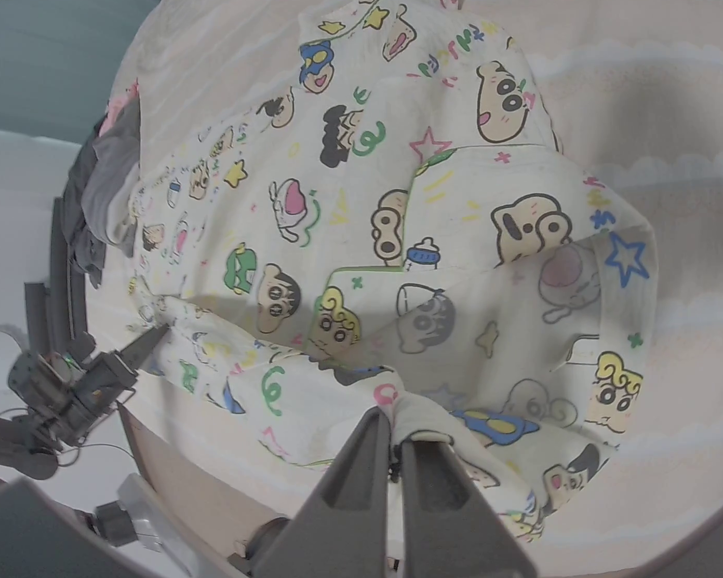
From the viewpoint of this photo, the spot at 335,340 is 178 mm away.
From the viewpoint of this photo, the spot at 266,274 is 203 mm away.
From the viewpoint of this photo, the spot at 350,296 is 168 mm away.
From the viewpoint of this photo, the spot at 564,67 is 99 mm away.
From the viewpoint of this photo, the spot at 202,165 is 252 mm away.
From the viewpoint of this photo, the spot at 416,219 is 140 mm away.
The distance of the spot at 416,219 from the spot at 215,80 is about 334 mm.
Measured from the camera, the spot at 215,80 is 260 mm away.
